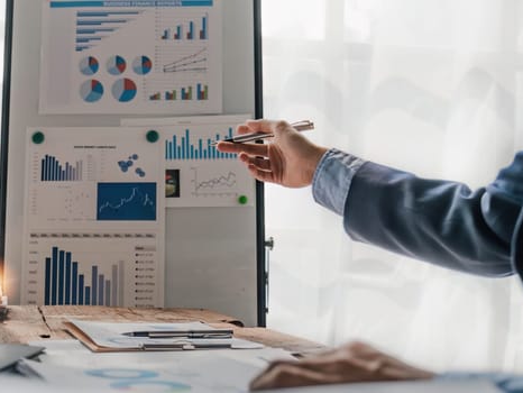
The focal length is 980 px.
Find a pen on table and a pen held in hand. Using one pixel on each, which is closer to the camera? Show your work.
Pen on table: at (182, 334), depth ≈ 107.3 cm
Pen held in hand: at (266, 136), depth ≈ 137.5 cm
Compare the depths: 107.3 < 137.5
Closer: pen on table
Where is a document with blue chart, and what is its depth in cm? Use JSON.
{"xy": [93, 217], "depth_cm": 159.3}
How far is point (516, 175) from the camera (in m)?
0.975
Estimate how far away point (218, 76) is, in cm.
163.8
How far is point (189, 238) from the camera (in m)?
1.604
